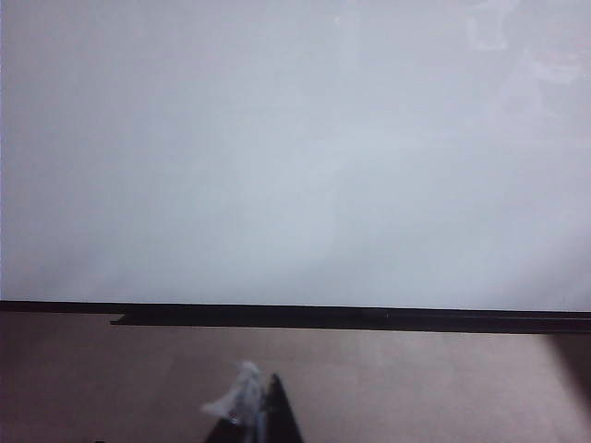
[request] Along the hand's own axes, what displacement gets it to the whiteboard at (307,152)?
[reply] right by 1.0 cm, down by 7.2 cm and forward by 36.3 cm
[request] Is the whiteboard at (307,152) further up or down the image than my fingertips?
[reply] up
